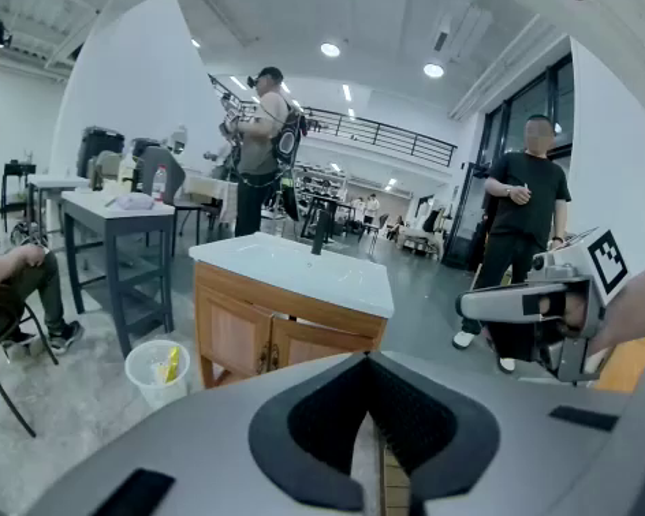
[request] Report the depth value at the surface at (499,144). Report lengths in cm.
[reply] Approximately 314.7 centimeters
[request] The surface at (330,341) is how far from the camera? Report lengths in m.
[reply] Approximately 0.546 meters
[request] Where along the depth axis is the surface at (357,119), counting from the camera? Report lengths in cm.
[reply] Approximately 526.7 centimeters
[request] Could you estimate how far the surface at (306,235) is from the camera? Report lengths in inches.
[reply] Approximately 136.8 inches
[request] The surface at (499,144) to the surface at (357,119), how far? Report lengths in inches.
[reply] Approximately 153.1 inches
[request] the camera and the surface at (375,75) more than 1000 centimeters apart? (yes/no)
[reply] No
